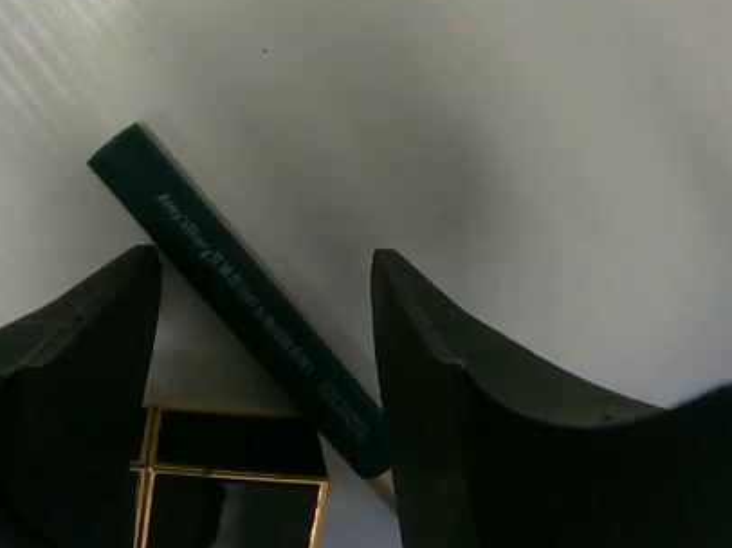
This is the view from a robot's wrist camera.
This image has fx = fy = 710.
<question>In 3D, how far are the fingertips from the black-gold lipstick tube at (228, 509) in meters?</question>
<answer>about 0.050 meters</answer>
<question>Could you estimate how far the dark-green pencil at (231, 283) is from the fingertips of the gripper in meters?</question>
<answer>about 0.009 meters</answer>
